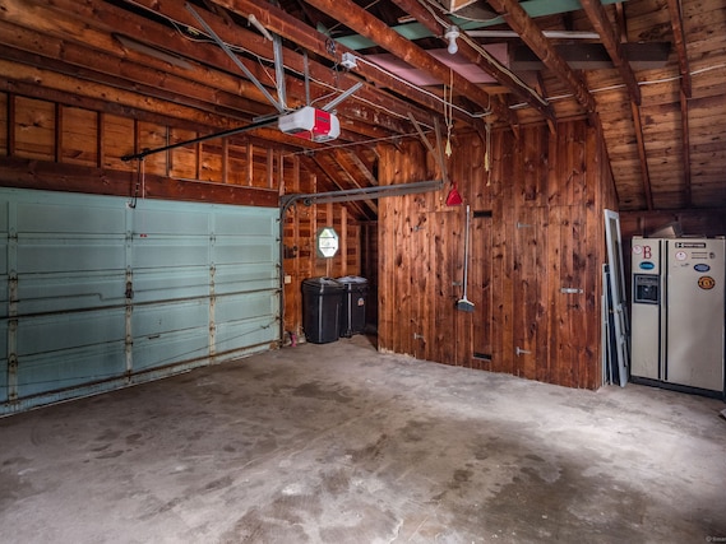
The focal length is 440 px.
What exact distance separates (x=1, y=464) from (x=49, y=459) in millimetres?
277

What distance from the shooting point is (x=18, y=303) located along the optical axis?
3945mm

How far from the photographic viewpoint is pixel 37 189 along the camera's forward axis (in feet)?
13.2

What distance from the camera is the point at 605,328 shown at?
14.9 feet

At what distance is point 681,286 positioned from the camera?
4.44 metres

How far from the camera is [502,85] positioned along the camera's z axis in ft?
12.6

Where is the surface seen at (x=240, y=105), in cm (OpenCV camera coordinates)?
(-122, -167, 435)

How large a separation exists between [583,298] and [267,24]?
3870 millimetres

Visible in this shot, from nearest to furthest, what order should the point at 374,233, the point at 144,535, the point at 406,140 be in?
the point at 144,535, the point at 406,140, the point at 374,233

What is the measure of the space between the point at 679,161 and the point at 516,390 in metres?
2.88

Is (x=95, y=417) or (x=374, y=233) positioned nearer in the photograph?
(x=95, y=417)

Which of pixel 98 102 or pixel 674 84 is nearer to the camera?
pixel 674 84

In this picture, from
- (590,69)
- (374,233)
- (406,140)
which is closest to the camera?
(590,69)

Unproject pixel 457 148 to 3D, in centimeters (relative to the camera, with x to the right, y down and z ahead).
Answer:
(115, -151, 530)

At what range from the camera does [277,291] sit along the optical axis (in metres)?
6.33

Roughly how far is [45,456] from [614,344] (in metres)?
5.29

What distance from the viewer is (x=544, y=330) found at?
475cm

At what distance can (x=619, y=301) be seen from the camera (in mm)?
4921

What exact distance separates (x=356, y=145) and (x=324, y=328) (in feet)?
8.84

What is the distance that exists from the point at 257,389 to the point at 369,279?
13.0ft

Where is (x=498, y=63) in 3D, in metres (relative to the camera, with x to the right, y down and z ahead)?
(0.99, -1.52, 3.17)

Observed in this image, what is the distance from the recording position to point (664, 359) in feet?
14.8

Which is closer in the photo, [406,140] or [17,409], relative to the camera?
[17,409]
